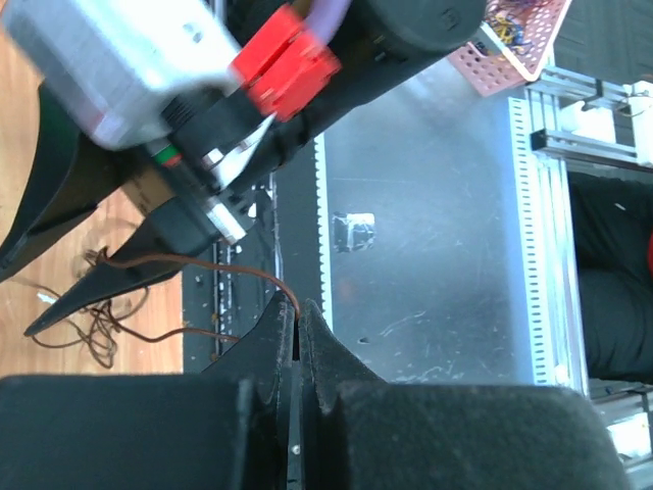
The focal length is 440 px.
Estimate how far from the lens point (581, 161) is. About 79.7 cm
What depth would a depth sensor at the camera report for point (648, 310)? About 82.5 cm
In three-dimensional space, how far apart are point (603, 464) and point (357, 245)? About 50.0 cm
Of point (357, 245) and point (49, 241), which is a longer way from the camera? Point (357, 245)
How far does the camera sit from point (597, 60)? About 213.8 cm
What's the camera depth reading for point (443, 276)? About 59.4 cm
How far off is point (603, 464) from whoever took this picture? About 3.2 cm
